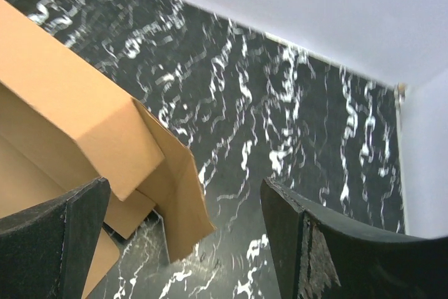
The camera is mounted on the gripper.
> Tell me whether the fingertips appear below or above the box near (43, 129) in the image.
below
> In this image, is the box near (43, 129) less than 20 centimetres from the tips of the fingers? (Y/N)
N
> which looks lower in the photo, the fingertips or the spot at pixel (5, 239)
the spot at pixel (5, 239)
